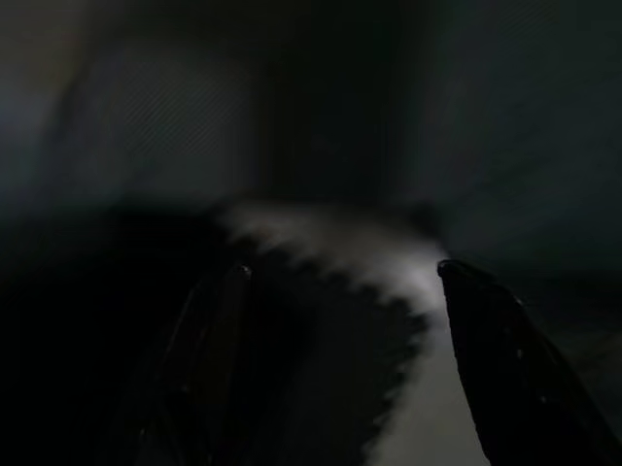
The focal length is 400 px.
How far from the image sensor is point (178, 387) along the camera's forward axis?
65mm

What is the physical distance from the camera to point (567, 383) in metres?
0.064

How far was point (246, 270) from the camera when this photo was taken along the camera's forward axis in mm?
101

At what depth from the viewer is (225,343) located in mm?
84

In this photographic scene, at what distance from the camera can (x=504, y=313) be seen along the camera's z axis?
77mm

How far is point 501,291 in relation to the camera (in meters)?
0.081

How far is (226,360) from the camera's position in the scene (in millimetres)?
86
